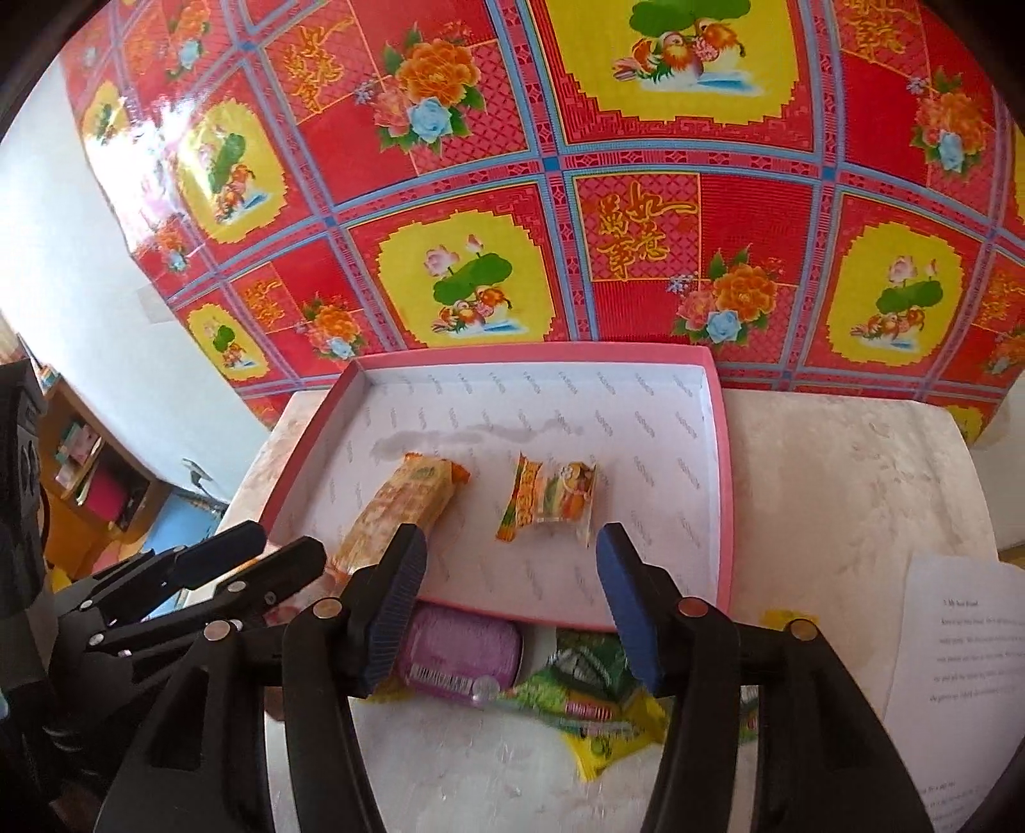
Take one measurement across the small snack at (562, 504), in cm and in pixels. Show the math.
Real size: about 4.3 cm
Edge pixels: (510, 497), (591, 508)
Apparent size = sqrt((591 - 510)^2 + (508 - 497)^2) = 82 px
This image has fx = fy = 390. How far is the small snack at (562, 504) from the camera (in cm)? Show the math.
Depth = focal length * real size / apparent size = 390 * 4.3 / 82 = 20.5 cm
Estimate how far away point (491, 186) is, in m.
0.184
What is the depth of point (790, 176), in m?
0.130
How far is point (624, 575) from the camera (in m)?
0.095
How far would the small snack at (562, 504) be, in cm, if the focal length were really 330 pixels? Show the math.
Depth = focal length * real size / apparent size = 330 * 4.3 / 82 = 17.3 cm
